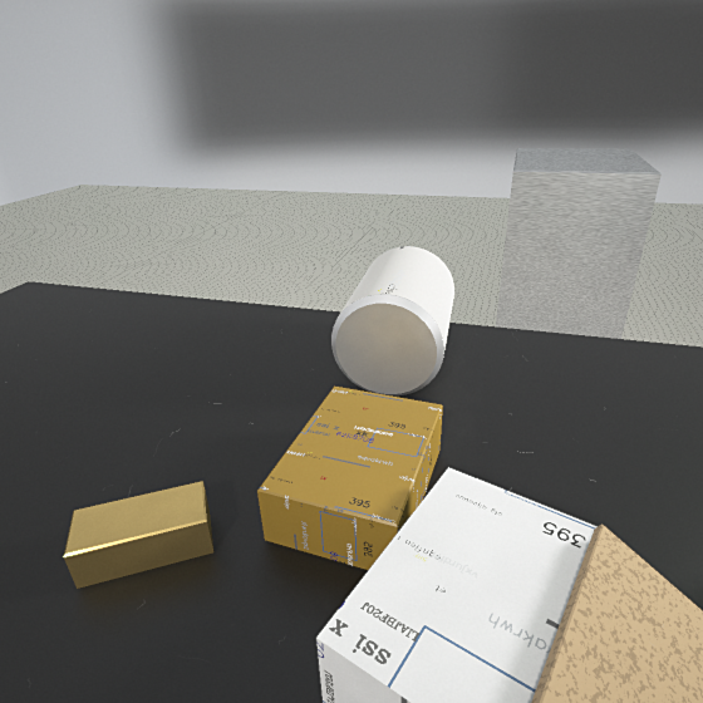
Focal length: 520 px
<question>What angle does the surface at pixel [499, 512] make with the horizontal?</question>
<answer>0 degrees</answer>
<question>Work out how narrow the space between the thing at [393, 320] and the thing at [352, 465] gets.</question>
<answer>40 millimeters</answer>
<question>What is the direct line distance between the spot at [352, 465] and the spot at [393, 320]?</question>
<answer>109 millimeters</answer>
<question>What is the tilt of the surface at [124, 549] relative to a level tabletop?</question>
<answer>89 degrees</answer>
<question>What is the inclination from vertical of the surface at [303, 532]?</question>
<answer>0 degrees</answer>
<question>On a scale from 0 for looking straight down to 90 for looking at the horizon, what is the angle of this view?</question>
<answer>62 degrees</answer>
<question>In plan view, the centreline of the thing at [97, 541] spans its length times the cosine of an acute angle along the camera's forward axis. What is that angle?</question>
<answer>73 degrees</answer>
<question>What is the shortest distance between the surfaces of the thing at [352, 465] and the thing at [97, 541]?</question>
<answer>24 millimeters</answer>
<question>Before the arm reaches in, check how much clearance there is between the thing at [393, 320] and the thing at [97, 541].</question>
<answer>125 millimeters</answer>
